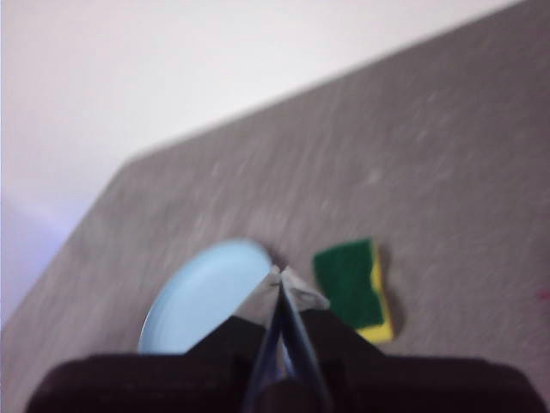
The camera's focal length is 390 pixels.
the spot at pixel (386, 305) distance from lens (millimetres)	379
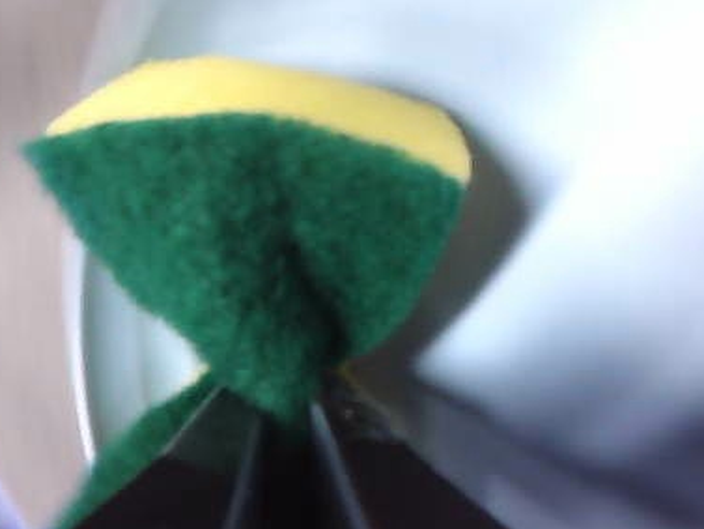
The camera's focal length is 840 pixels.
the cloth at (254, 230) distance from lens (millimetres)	121
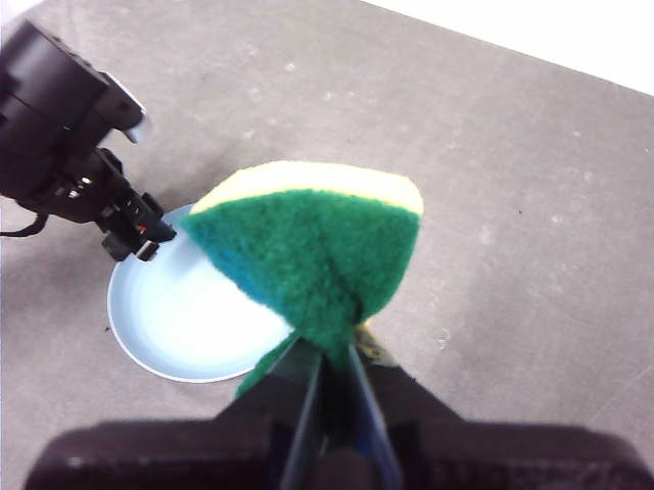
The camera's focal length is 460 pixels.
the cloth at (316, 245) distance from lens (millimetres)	112
